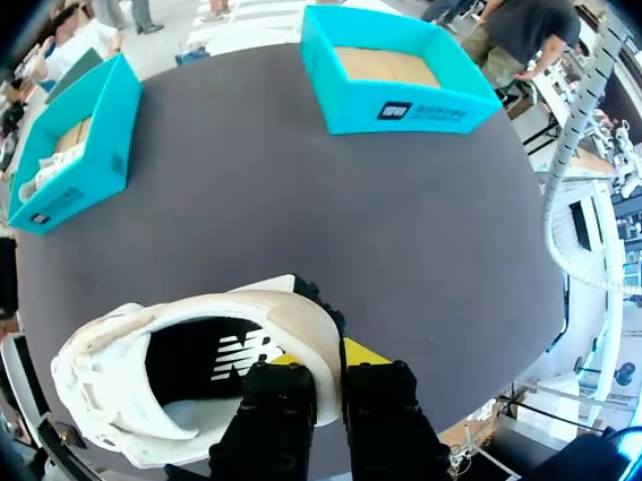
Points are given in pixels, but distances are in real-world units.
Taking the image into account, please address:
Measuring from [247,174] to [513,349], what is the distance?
2.280 feet

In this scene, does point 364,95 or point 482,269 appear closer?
point 364,95

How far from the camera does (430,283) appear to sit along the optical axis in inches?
15.28

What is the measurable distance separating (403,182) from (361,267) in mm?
180

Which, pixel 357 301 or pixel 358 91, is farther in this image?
pixel 357 301

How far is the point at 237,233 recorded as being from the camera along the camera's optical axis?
0.357 meters

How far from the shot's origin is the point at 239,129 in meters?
0.389

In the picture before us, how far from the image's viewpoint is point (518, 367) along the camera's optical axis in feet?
1.260

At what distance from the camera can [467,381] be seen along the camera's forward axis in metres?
0.363

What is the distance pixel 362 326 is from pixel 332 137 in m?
0.335

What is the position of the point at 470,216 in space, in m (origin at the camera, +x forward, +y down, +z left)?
(0.428, -0.054, -0.312)

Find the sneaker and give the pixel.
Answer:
[169, 370]

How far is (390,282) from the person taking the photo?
377 mm

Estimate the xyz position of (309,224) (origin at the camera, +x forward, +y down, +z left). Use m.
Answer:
(0.375, -0.025, 0.018)

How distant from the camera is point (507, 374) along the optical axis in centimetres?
37.8

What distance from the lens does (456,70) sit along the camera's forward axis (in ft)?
1.360

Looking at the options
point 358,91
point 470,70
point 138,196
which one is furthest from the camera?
point 470,70

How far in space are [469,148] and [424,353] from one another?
47.5 cm
